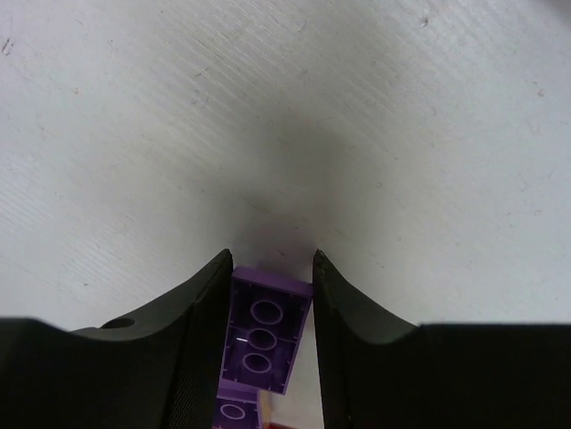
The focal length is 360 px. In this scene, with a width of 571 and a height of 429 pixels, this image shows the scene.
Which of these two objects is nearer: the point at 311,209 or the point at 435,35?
the point at 435,35

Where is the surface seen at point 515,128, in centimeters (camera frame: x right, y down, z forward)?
(7.2, -2.7, 11.1)

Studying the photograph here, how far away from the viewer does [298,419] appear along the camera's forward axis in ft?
0.71

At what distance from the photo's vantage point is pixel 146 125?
13.1cm

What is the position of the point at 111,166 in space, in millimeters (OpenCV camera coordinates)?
(-70, -19, 143)

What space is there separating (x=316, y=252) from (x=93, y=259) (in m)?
0.11

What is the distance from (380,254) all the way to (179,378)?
9.5 cm

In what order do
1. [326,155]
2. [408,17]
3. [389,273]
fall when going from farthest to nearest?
[389,273] > [326,155] > [408,17]

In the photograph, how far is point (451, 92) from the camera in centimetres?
10.9

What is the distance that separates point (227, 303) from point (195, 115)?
0.222 ft

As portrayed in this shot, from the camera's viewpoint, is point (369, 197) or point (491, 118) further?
point (369, 197)

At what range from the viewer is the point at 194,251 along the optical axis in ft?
0.52

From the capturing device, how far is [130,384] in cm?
5.6

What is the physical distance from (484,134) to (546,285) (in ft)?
0.23

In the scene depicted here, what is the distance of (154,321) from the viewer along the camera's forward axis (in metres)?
0.08

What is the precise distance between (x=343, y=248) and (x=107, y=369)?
0.11m

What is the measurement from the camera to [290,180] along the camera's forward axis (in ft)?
0.44

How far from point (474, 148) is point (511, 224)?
3.4 cm

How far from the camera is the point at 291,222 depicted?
0.469ft

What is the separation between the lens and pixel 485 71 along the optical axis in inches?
4.11

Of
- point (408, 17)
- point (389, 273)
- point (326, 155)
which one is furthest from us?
point (389, 273)

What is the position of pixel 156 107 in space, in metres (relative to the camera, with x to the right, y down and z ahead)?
(-0.046, -0.038, 0.127)

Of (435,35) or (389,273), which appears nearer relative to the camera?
(435,35)
